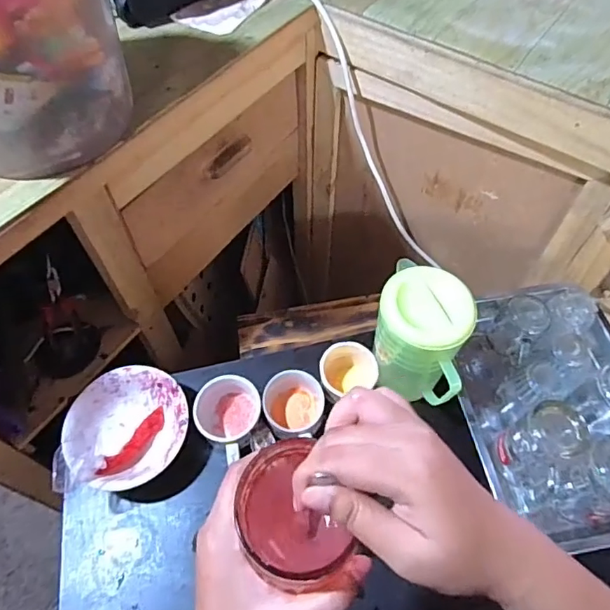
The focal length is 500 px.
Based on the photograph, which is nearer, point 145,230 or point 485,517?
point 485,517

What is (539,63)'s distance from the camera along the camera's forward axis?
0.65 m

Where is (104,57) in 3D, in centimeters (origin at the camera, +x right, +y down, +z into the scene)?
(-21.2, -26.3, 50.3)

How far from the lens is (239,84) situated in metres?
0.68

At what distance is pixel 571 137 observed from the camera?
648mm

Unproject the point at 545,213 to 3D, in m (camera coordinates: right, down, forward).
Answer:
(0.388, -0.151, 0.792)

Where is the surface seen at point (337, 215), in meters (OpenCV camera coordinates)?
(0.073, -0.203, 1.093)

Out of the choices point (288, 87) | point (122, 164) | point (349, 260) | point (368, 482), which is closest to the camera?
point (368, 482)

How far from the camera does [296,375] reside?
0.70 m

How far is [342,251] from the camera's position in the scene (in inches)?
46.98

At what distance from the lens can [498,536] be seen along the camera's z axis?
27.8 centimetres

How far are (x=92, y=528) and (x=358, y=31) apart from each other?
78.0 cm

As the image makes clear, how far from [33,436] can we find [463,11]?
90.1 centimetres

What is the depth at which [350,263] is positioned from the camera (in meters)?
1.21

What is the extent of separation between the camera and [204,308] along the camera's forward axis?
3.404 feet

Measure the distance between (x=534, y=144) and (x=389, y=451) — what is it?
60.7cm

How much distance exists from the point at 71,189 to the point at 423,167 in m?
0.59

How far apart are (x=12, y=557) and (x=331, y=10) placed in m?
1.38

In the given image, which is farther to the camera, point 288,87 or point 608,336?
point 288,87

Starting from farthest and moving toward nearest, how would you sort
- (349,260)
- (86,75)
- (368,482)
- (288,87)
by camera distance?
(349,260) > (288,87) > (86,75) > (368,482)

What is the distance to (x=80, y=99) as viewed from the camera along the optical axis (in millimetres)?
504

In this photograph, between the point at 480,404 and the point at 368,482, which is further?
the point at 480,404

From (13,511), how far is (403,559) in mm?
1311
